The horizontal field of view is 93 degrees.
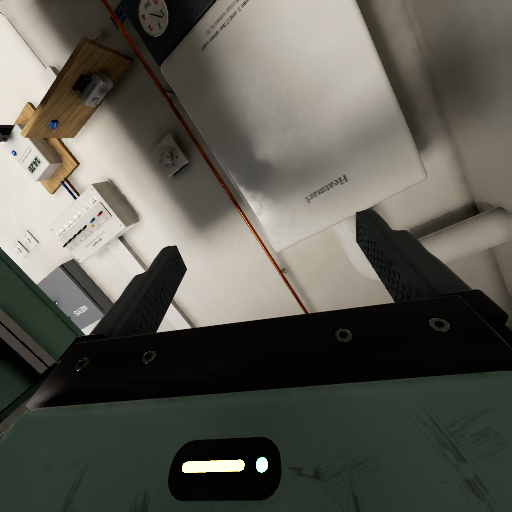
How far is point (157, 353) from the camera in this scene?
0.065 m

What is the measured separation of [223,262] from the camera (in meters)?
1.131

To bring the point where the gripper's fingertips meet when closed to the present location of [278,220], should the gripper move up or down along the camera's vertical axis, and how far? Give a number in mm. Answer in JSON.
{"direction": "up", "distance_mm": 92}

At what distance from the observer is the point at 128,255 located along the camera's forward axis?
121.2cm

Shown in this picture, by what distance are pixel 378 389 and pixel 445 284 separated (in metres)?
0.054

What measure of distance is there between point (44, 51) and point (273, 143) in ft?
3.397

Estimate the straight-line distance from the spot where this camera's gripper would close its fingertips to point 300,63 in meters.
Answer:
0.556

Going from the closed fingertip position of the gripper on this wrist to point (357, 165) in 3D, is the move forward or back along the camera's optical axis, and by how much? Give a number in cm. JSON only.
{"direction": "forward", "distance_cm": 42.4}

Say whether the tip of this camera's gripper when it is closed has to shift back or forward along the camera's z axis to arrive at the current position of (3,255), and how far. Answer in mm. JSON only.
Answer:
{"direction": "forward", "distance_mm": 247}

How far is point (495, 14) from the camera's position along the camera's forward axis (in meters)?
0.410

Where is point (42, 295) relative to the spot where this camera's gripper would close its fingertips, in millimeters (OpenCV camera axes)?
(-377, 77, 268)

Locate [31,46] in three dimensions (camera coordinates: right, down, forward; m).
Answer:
(-0.858, -0.801, 0.923)

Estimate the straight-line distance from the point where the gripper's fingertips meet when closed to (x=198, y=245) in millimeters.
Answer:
1010

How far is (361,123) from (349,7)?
0.675ft

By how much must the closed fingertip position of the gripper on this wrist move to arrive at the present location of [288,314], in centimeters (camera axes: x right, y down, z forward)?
(15.2, 29.1, 101.6)

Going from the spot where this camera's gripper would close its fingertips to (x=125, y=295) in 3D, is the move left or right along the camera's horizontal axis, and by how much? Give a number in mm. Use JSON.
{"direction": "left", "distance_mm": 68}

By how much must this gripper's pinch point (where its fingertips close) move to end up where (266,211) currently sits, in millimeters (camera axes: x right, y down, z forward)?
(24, -117, 525)

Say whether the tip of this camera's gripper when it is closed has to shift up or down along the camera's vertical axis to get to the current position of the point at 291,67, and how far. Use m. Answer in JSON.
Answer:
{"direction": "up", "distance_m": 0.403}

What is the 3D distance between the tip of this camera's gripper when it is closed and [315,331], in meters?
0.097

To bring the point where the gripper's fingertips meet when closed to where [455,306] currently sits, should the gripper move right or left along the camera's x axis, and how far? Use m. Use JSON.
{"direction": "right", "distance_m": 0.042}
